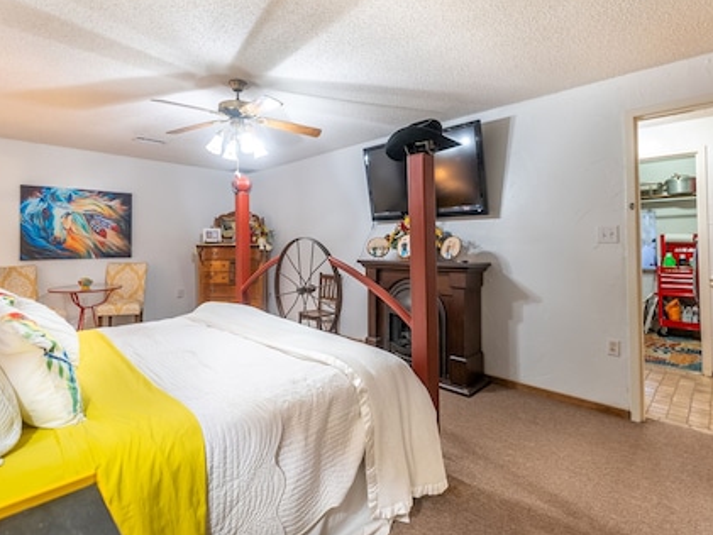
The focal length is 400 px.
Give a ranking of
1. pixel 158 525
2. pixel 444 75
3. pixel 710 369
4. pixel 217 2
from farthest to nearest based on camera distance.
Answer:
pixel 710 369, pixel 444 75, pixel 217 2, pixel 158 525

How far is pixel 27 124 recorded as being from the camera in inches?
127

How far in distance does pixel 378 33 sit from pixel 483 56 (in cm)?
73

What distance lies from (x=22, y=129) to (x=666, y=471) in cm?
539

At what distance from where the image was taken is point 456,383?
3300mm

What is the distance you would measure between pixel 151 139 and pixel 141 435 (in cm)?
363

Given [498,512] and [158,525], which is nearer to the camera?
[158,525]

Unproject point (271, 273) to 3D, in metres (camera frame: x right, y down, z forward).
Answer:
(-1.22, 0.05, 5.46)

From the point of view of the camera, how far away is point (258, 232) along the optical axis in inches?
198

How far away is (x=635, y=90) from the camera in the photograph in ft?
8.84

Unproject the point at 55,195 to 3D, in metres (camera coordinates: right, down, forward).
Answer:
(-3.34, -0.80, 3.99)

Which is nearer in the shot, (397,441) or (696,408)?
(397,441)

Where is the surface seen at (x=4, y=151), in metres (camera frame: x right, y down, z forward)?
(-3.64, -1.20, 3.64)

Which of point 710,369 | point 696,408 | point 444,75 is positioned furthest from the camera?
point 710,369

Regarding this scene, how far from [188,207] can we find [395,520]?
15.0 ft

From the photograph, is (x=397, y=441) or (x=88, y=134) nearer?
(x=397, y=441)

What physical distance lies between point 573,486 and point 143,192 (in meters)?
4.97

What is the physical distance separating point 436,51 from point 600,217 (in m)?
1.64

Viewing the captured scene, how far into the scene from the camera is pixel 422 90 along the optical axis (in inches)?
112

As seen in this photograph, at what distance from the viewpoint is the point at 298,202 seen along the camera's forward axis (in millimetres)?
5016

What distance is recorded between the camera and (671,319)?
5.08 m

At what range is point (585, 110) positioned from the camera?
2.90 meters

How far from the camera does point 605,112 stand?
9.24 feet
